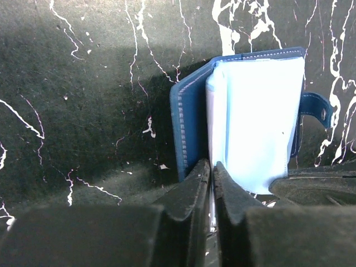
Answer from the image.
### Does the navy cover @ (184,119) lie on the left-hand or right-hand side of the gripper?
left

